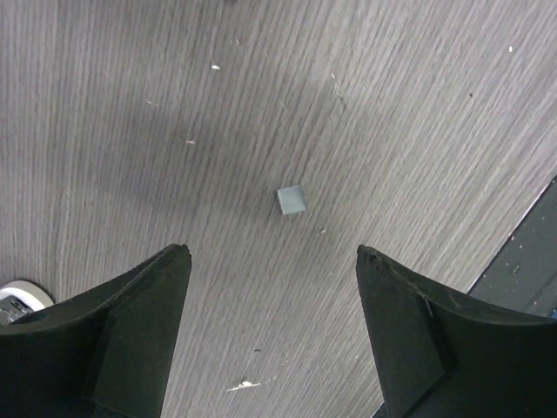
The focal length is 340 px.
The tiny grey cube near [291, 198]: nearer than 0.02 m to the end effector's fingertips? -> no
